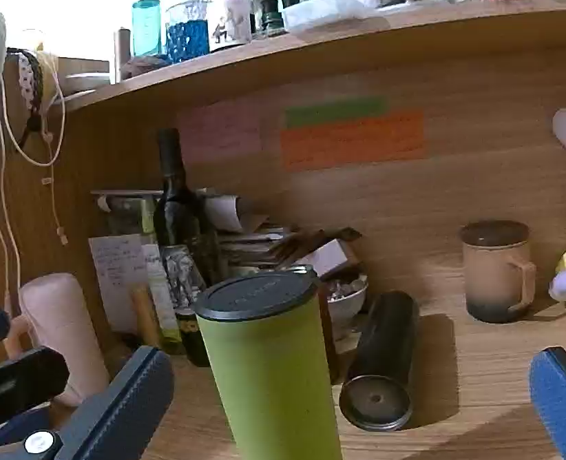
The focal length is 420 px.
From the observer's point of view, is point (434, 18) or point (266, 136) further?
point (266, 136)

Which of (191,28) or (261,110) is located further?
(261,110)

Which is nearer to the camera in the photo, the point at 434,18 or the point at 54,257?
the point at 434,18

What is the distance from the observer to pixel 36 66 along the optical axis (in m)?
0.45

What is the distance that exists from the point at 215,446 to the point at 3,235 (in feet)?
1.13

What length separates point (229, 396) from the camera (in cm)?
21.1

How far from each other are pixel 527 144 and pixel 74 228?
0.63m

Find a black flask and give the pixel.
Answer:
(382,361)

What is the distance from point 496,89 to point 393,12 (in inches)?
9.83

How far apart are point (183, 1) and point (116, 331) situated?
0.47 meters

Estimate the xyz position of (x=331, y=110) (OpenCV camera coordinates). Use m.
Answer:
(0.066, -0.169, 0.582)

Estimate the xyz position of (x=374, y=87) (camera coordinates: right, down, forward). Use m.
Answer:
(0.121, -0.197, 0.551)

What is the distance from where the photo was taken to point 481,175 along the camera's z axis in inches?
20.65

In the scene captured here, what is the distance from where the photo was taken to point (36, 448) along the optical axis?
69mm

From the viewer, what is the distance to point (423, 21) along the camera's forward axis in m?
0.32

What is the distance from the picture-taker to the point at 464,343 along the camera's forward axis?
0.45 metres

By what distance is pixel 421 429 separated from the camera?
32.9 cm

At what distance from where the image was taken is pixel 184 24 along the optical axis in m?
0.44
